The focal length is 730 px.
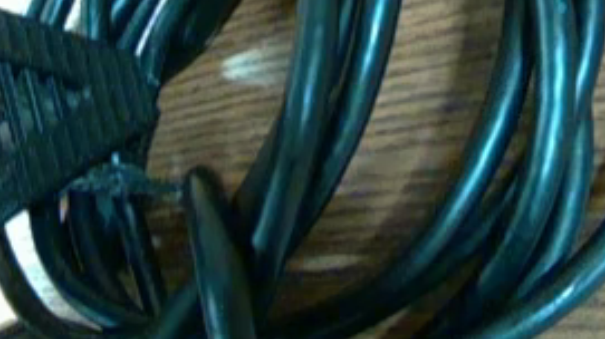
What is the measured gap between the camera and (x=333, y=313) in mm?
117

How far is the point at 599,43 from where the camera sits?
102mm

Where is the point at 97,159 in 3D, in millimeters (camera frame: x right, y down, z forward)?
(-40, -2, 142)

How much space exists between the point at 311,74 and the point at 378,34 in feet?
0.04

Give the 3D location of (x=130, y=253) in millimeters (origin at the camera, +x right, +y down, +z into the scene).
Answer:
(-34, 17, 148)

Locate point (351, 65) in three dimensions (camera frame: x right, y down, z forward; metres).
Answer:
(0.007, -0.014, 0.101)

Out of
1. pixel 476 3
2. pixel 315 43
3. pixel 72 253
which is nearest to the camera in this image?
pixel 315 43

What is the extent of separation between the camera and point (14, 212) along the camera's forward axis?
126 mm

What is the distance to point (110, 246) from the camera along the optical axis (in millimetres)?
150

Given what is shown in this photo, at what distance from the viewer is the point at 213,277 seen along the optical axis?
0.341 feet

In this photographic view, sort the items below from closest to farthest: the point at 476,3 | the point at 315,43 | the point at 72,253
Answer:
the point at 315,43, the point at 476,3, the point at 72,253

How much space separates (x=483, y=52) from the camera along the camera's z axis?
125 millimetres

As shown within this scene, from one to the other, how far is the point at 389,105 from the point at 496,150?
0.107ft

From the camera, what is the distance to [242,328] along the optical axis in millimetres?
102

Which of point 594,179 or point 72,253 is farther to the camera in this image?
point 72,253

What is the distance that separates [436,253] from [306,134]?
2.8 cm

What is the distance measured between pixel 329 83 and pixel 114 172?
0.07 m

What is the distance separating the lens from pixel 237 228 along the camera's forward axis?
110 millimetres

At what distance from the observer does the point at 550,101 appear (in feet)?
0.33

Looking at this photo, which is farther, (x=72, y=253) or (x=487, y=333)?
(x=72, y=253)

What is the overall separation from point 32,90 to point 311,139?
61mm

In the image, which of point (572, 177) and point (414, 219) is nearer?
point (572, 177)

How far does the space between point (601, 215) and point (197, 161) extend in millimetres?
84
